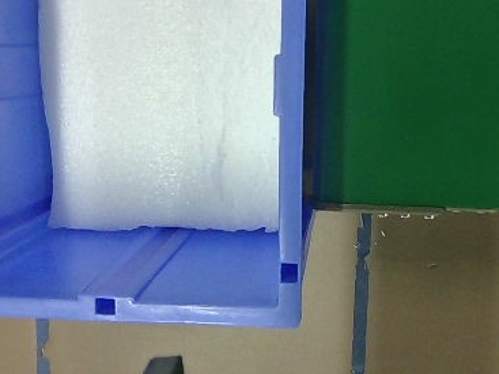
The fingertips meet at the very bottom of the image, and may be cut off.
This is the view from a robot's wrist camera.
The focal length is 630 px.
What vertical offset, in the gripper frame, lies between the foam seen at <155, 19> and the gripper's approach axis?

Estimate: 11.0 cm up.

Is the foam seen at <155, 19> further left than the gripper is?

Yes

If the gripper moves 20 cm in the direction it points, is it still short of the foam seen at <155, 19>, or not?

Yes

